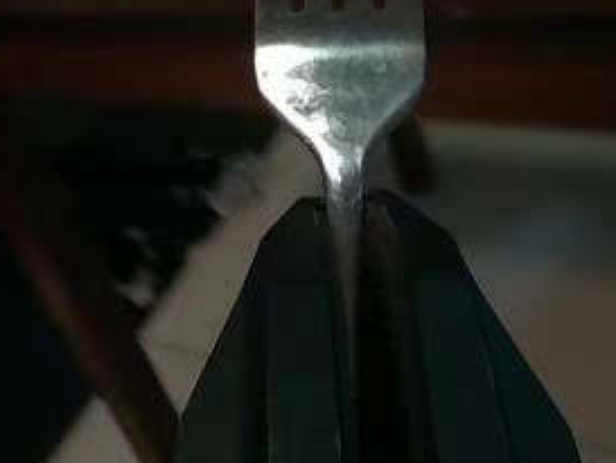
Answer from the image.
lens-to-silver four-tined metal fork @ (341, 66) distance = 0.118 meters.
lens-to-spot at (274, 242) distance = 0.099 meters.
lens-to-spot at (420, 53) distance = 0.114 meters.
lens-to-spot at (456, 425) distance = 0.075 meters.
lens-to-spot at (396, 231) distance = 0.093 meters.
lens-to-spot at (608, 35) distance = 0.353 meters.
